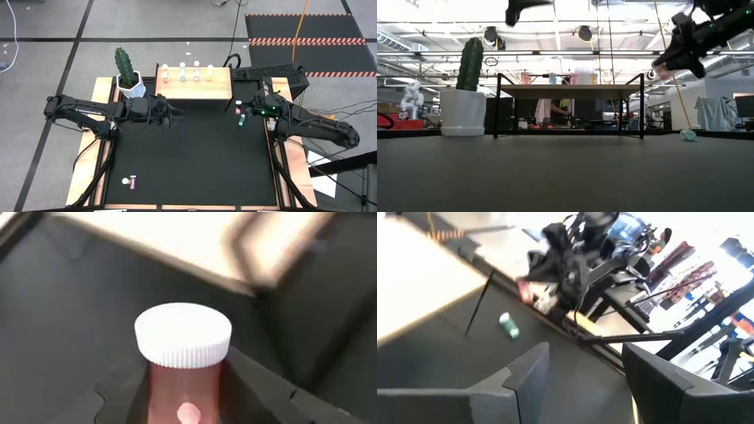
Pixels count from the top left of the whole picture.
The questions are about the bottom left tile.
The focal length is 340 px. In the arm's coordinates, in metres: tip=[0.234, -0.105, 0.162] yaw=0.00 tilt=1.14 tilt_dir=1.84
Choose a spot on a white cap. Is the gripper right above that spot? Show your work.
White cap: at (183, 336)
Going straight down, the gripper lands at: (179, 357)
Offset right in the picture ~ 0.010 m
Offset up in the picture ~ -0.005 m, after correcting for the viewing angle (in raw pixels, the point is above the landing spot)
Picture right, in the arm's axes = (cos(yaw), sin(yaw)) = (cos(0.00), sin(0.00)) = (1.000, 0.000)
Picture up, in the arm's axes = (-sin(yaw), cos(yaw)) = (0.000, 1.000)
Move = offset right * picture right + offset up * picture up = 0.010 * (1.000, 0.000) + (-0.005) * (0.000, 1.000) = (0.010, -0.005) m
Goal = tip + move = (0.234, -0.105) + (0.010, -0.005) = (0.244, -0.110) m
Distance to move = sqrt(0.010**2 + (-0.005)**2) = 0.011 m
Lined up (within 0.02 m)? 0.011 < 0.02, so yes
